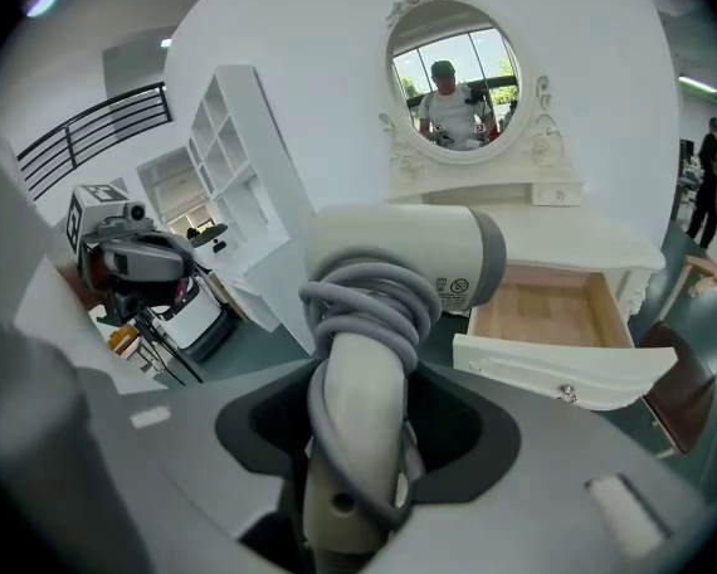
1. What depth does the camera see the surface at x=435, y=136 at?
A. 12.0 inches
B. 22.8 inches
B.
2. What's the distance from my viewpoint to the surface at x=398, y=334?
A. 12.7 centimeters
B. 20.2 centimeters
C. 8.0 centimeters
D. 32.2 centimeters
C.
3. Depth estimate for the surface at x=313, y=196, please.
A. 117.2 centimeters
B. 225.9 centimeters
A.
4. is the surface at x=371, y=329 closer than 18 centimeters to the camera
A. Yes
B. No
A.
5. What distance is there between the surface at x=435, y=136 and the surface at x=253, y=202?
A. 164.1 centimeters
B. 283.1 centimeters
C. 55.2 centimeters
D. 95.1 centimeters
A.
